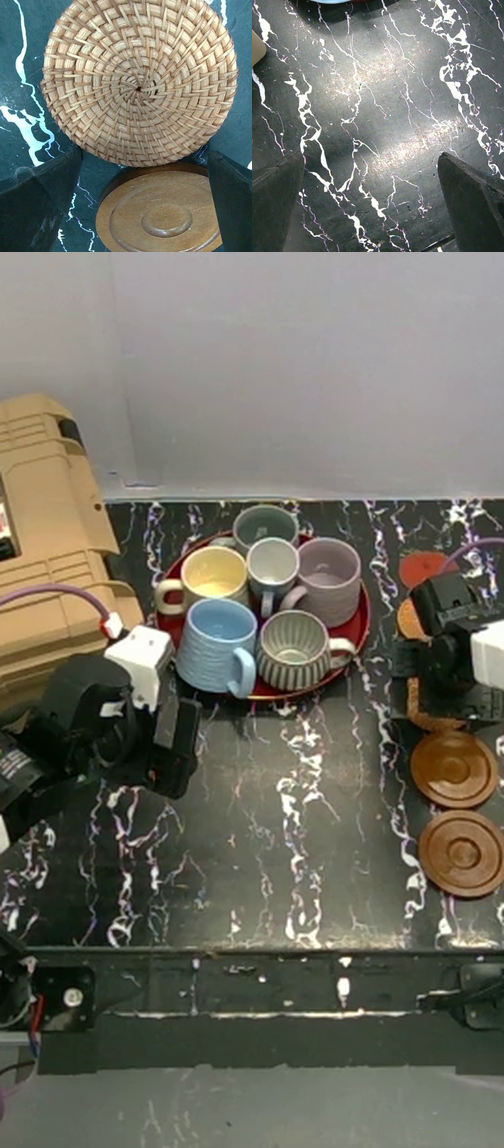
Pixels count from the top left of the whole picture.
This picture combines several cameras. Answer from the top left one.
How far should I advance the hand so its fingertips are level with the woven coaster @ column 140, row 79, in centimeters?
1.7 centimeters or so.
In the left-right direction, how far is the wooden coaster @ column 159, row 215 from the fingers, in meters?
Probably 0.012 meters right.
